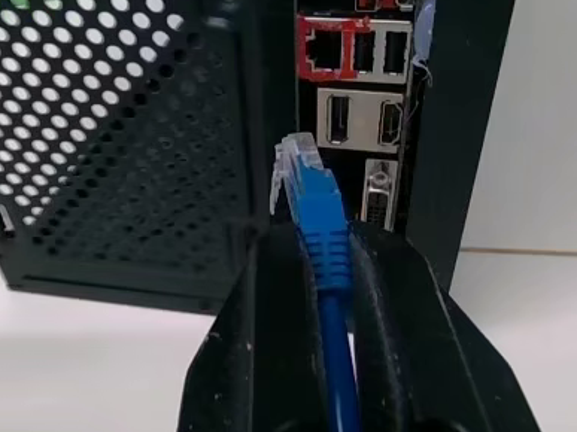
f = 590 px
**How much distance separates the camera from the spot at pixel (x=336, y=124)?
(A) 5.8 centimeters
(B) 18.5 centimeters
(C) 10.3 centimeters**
(B)

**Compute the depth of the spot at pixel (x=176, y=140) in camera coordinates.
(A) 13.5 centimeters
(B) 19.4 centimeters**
(B)

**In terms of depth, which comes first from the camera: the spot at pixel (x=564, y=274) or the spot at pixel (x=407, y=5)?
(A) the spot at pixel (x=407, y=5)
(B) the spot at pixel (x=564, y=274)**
(A)

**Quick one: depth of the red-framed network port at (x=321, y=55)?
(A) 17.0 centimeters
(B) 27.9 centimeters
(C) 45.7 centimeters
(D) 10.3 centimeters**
(A)

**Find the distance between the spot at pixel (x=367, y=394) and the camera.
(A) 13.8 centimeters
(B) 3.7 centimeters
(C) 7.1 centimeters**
(C)

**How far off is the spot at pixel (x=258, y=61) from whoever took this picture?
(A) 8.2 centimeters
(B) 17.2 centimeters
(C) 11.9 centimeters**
(B)

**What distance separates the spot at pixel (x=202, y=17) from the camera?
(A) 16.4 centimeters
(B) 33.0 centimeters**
(A)

